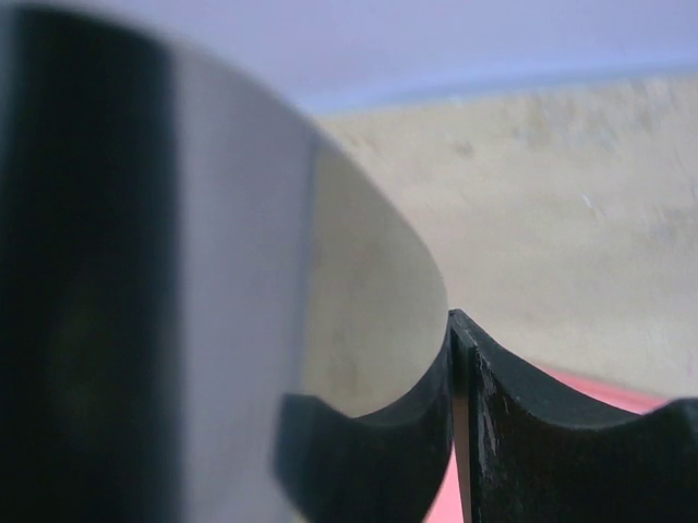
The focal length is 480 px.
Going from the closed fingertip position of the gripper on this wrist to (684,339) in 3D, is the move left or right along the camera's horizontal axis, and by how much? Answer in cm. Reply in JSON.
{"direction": "right", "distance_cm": 25.0}

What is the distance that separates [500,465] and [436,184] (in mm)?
418

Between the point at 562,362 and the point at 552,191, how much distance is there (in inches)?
6.47

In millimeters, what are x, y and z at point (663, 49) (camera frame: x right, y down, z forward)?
(323, -218, 463)

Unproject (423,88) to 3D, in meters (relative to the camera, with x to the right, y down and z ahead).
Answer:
(0.086, -0.198, 0.542)

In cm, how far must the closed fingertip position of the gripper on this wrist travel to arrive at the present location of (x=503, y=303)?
28.0

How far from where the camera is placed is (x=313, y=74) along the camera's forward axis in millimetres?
561

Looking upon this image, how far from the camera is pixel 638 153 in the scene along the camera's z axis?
42.5 cm

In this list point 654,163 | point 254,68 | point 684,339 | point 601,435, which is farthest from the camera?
point 254,68

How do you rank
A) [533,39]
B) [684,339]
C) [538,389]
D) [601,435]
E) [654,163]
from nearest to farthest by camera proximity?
[601,435] < [538,389] < [684,339] < [654,163] < [533,39]

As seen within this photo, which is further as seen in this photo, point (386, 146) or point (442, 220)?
point (386, 146)

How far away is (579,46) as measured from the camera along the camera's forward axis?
0.478m

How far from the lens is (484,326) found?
15.58 inches

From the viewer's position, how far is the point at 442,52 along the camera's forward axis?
1.680ft

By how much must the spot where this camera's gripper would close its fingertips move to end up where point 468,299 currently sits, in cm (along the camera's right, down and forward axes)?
(9.6, 1.6, 26.2)

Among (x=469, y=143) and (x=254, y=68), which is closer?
(x=469, y=143)

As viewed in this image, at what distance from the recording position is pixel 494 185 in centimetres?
45.5

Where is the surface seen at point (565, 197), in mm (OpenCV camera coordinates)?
(202, -59, 427)

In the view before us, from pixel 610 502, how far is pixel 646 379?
1.184 ft

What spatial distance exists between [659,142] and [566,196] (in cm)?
10.4

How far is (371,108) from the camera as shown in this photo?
21.62 inches

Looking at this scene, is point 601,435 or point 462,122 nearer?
point 601,435

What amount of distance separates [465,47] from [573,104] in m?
0.129

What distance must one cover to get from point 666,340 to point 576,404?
0.350 metres

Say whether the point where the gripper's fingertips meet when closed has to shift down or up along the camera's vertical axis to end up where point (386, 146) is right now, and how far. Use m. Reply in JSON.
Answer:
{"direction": "up", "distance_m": 0.143}

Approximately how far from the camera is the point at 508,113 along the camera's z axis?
0.489 m

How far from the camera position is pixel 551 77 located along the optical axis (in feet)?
1.629
